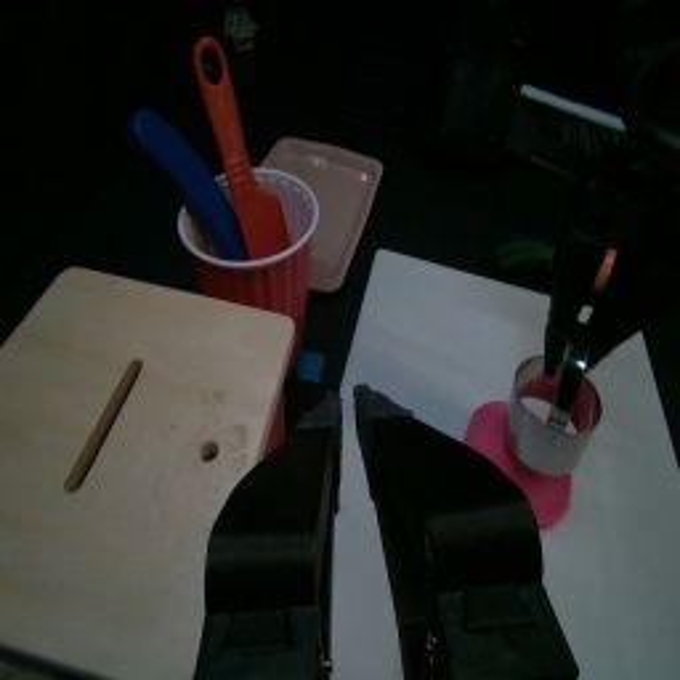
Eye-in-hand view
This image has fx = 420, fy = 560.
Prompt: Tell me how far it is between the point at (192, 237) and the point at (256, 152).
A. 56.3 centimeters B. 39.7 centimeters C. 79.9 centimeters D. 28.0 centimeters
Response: D. 28.0 centimeters

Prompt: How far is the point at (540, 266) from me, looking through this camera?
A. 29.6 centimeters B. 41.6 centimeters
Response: B. 41.6 centimeters

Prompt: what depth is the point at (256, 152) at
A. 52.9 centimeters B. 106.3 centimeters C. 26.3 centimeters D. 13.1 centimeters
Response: A. 52.9 centimeters

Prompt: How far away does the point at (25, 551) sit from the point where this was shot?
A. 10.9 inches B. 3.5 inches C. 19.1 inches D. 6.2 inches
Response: D. 6.2 inches

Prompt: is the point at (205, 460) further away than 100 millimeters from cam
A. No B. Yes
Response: B. Yes

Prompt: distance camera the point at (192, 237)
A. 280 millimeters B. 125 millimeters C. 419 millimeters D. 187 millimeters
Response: A. 280 millimeters

